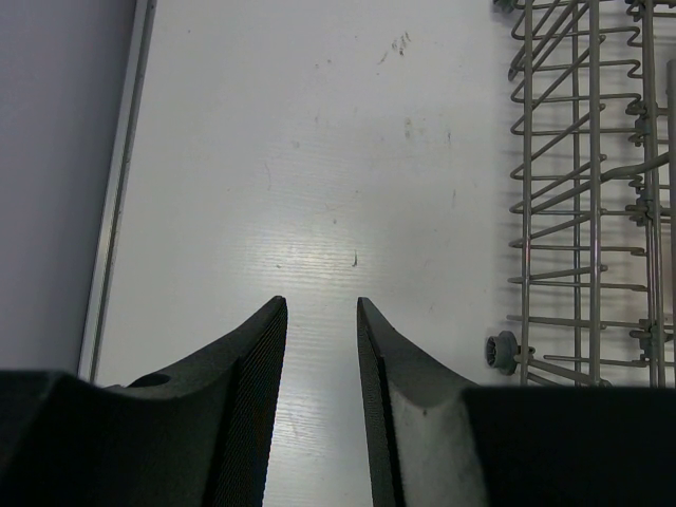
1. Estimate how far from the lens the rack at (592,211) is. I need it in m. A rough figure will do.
0.22
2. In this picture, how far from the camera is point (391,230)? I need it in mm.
378
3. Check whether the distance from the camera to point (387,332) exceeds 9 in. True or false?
false
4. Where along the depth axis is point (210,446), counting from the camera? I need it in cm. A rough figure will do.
7
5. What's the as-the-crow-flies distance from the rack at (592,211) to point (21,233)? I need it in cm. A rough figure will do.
40
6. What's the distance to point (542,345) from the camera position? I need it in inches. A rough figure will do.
14
